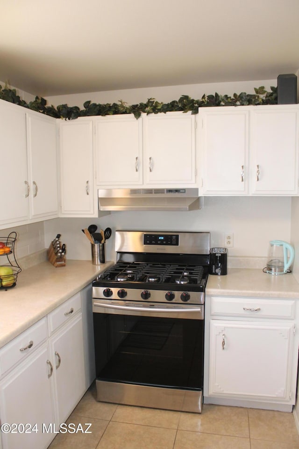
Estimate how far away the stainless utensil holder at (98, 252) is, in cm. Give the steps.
Opposite edges: (97, 243), (98, 265)
Real size ≈ 19.7 cm
Size in the image = √((98 - 97)² + (265 - 243)²) = 22 px
Focal length ≈ 360 px
Distance from the camera = focal length × real size / size in the image = 360 × 19.7 / 22 = 322.4 cm
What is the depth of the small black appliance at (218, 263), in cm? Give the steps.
Opposite edges: (218, 247), (218, 275)
Real size ≈ 22.6 cm
Size in the image = 275 - 247 = 28 px
Distance from the camera = focal length × real size / size in the image = 360 × 22.6 / 28 = 290.6 cm
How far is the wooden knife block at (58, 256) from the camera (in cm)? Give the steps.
Opposite edges: (52, 242), (52, 265)
Real size ≈ 20.0 cm
Size in the image = 265 - 242 = 23 px
Distance from the camera = focal length × real size / size in the image = 360 × 20.0 / 23 = 313.0 cm
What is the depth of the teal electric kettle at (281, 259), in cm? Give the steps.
Opposite edges: (280, 240), (280, 274)
Real size ≈ 27.8 cm
Size in the image = 274 - 240 = 34 px
Distance from the camera = focal length × real size / size in the image = 360 × 27.8 / 34 = 294.4 cm
